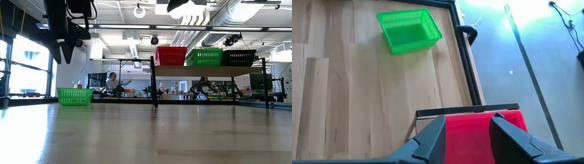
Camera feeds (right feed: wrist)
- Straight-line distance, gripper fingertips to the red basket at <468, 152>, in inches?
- 8.8 in
